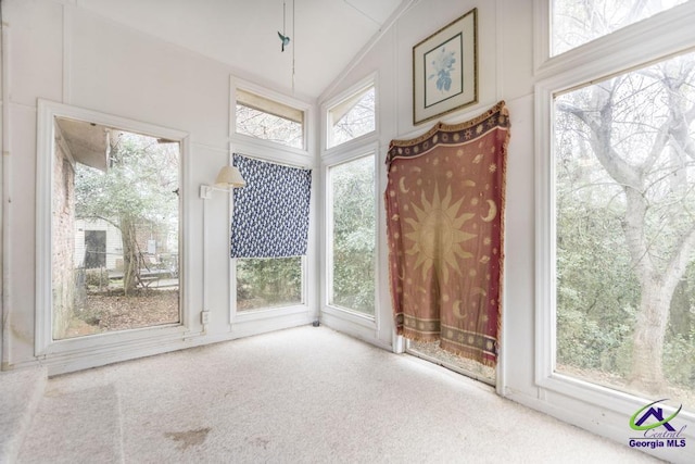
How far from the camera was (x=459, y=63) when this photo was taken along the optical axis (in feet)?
8.26

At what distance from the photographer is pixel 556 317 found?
2025 mm

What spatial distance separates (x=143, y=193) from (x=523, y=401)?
12.3 feet

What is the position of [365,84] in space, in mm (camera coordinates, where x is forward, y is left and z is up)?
(3482, -211, 1737)

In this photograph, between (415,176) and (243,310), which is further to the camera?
(243,310)

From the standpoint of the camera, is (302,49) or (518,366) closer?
(518,366)

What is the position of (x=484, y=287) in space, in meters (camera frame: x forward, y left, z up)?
(2.29, -1.06, -0.43)

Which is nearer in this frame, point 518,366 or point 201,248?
point 518,366

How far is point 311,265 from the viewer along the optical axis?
4098 millimetres

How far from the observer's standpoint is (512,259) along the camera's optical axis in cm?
218

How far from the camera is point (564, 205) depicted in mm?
2000

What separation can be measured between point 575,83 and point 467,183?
0.89 m

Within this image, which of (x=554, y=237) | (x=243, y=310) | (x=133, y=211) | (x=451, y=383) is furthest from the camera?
(x=243, y=310)

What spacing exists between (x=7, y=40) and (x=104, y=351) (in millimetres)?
2665

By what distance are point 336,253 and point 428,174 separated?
173cm

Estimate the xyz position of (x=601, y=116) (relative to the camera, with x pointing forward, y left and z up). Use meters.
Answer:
(1.86, -1.59, 0.72)

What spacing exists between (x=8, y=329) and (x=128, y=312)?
78cm

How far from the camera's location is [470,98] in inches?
96.3

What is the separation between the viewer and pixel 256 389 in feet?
7.59

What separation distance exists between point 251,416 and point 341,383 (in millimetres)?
749

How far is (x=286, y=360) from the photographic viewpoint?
2881 mm

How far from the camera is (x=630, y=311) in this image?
1.75 m

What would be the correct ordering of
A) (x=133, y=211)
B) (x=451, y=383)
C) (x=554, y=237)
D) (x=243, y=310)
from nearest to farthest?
(x=554, y=237) < (x=451, y=383) < (x=133, y=211) < (x=243, y=310)
